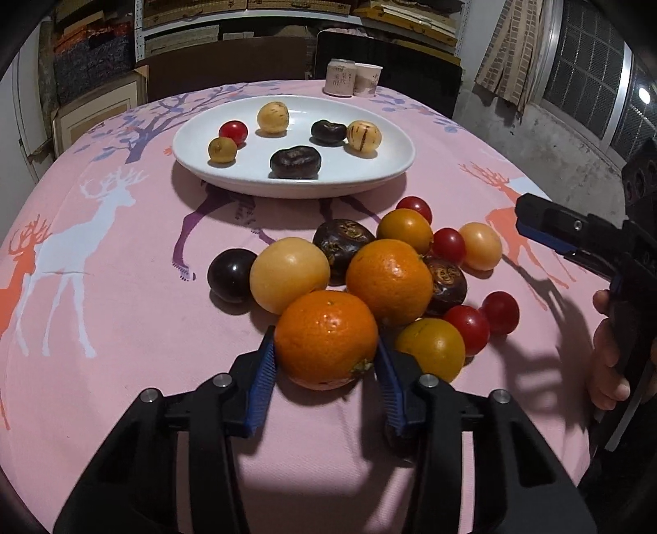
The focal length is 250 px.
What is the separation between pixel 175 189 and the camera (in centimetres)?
19.8

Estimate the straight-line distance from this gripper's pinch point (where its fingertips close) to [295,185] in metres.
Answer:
0.096

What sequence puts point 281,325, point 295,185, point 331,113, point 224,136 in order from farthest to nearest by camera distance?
1. point 331,113
2. point 224,136
3. point 295,185
4. point 281,325

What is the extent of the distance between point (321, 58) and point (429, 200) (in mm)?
1207

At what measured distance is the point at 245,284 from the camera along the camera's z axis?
12.7 centimetres

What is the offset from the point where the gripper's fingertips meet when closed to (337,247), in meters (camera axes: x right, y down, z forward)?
(0.008, -0.048, 0.016)

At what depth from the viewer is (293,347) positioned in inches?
3.75

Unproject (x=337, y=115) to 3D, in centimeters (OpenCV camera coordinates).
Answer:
(1.8, -22.0, 30.9)

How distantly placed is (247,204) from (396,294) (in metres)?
0.141

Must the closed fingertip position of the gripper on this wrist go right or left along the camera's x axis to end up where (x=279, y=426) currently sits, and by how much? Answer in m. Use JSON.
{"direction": "left", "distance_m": 0.021}

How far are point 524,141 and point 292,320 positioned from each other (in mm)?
1661

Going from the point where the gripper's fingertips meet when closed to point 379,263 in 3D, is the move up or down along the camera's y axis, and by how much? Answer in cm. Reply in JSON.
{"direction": "up", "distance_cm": 3.8}

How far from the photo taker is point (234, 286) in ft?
0.412

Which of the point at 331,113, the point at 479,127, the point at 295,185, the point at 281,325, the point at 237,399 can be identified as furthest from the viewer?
the point at 479,127

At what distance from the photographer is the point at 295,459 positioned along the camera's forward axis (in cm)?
9.1

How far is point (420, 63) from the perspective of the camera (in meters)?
1.025

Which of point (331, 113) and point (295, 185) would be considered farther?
point (331, 113)

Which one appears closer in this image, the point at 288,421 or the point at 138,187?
the point at 288,421

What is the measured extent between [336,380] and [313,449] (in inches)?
1.52

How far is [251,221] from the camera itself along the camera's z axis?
0.597 feet

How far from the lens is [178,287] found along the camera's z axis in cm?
13.9

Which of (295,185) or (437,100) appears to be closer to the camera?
(295,185)

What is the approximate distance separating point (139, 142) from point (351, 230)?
13.66 inches

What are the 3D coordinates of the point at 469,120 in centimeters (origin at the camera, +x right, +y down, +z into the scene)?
(99.3, -102.8, 129.3)

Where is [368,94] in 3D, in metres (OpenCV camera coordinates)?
(0.103, -0.415, 0.484)

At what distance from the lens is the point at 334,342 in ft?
0.303

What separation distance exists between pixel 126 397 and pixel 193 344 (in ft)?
0.173
